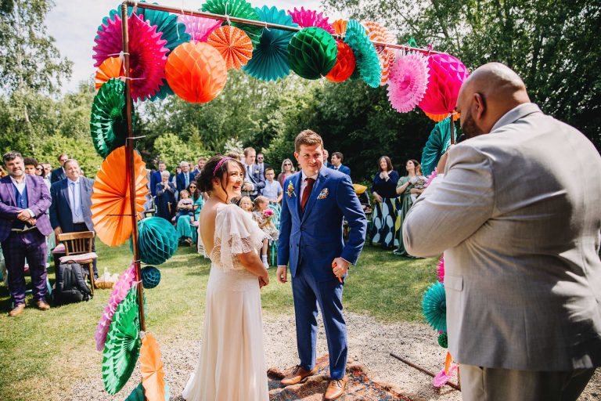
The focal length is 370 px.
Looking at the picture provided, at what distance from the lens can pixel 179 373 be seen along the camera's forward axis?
3.74 metres

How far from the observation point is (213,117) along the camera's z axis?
35.5 metres

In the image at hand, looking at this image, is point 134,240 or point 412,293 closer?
point 134,240

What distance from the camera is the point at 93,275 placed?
262 inches

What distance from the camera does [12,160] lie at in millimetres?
5582

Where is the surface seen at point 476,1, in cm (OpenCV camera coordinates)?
(582, -654, 1207)

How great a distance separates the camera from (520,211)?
1378 millimetres

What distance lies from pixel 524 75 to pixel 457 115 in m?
8.93

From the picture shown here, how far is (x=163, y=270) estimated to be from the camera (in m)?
7.79

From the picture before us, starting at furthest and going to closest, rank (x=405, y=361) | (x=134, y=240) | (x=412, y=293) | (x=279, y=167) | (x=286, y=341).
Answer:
(x=279, y=167)
(x=412, y=293)
(x=286, y=341)
(x=405, y=361)
(x=134, y=240)

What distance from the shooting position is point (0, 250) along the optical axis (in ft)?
23.1

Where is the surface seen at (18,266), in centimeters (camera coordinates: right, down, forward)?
(-435, 102, 564)

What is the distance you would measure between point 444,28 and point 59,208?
1176cm

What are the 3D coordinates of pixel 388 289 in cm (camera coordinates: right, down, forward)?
(145, 146, 603)

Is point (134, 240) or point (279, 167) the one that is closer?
point (134, 240)

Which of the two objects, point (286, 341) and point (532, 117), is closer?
point (532, 117)

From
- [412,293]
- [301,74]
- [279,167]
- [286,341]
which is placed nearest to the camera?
[301,74]

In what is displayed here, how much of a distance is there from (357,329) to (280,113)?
19351 mm

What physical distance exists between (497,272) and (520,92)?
0.78 meters

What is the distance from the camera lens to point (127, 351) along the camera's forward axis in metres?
2.45

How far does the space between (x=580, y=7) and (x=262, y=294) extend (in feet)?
34.9

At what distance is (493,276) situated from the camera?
1452mm

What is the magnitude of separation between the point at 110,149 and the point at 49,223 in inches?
180
